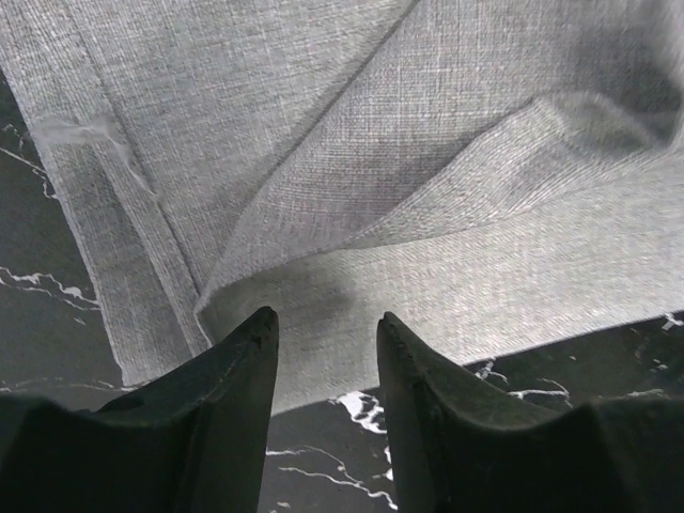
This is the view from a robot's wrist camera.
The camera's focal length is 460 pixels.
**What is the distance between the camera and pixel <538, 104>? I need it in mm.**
126 mm

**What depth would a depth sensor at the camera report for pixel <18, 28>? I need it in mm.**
108 mm

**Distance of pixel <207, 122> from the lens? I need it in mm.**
127 mm

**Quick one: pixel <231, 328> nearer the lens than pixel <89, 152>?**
No

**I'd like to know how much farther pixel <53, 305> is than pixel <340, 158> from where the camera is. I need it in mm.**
21 mm

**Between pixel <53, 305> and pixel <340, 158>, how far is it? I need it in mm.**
106 mm

